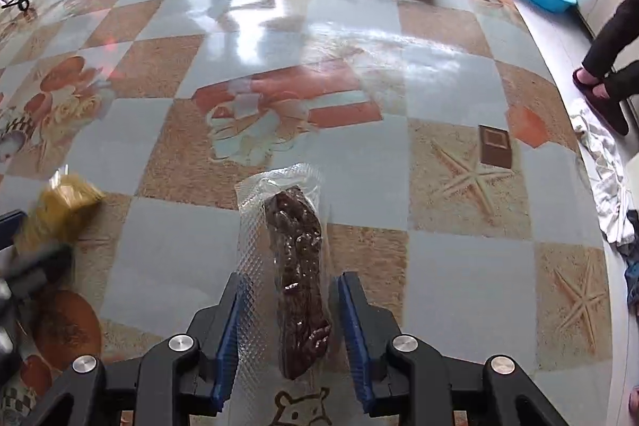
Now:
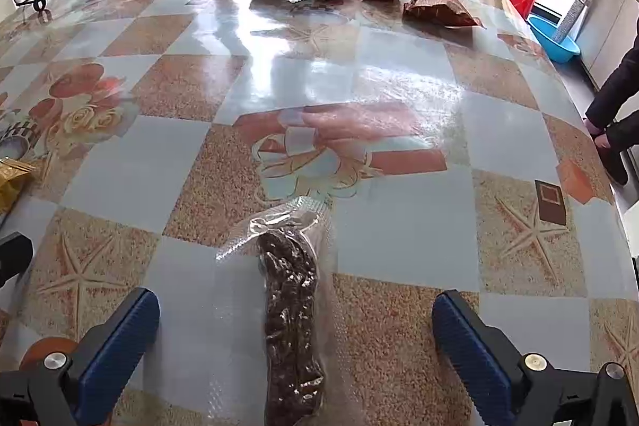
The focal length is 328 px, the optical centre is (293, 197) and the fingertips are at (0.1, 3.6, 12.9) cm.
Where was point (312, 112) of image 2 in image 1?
[259, 79]
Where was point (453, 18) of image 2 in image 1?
out of view
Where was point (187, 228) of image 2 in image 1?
[153, 188]
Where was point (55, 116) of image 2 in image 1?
[46, 109]
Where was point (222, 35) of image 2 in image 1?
[187, 16]
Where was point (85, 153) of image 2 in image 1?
[72, 137]
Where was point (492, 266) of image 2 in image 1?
[423, 206]
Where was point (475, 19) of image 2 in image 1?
out of view
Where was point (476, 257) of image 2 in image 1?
[406, 198]
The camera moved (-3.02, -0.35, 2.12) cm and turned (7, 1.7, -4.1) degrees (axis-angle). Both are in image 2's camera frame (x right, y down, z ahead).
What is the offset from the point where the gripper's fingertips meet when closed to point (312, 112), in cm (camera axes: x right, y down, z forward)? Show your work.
Match in image 1: (259, 79)
Lens distortion: small
Corrected for the turn = (259, 79) rotated by (-7, -1.7, 4.1) degrees = (257, 120)
Disparity in x = 257 - 312 = -55 px
Pixels from centre = 257 - 293 = -36 px
Depth = (focal length * move right - pixels from centre * move ahead) / disparity = (328 * (-3.02) - (-36) * 2.12) / (-55) = (-990.56 - (-76.32)) / (-55) = -914.24 / (-55) = 16.6 cm
Right of the camera = (x - centre x) * depth / focal length = (312 - 293) * 16.6 / 328 = 1.0 cm
Down from the camera = (y - centre y) * depth / focal length = (112 - 197) * 16.6 / 328 = -4.3 cm
Offset = (right, down, depth) - fingertips = (1.0, -4.3, 16.6) - (0.1, 3.6, 12.9) = (0.9, -7.9, 3.7) cm
Between the fingers? no
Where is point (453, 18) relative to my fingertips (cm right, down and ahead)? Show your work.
Match in image 1: out of view, so can't triangulate
Depth ≈ 21.1 cm
Right of the camera ≈ 12.7 cm
Down from the camera ≈ -14.4 cm
Offset = (right, down, depth) - fingertips = (12.7, -14.4, 21.1) - (0.1, 3.6, 12.9) = (12.6, -18.0, 8.2) cm
Between the fingers? no
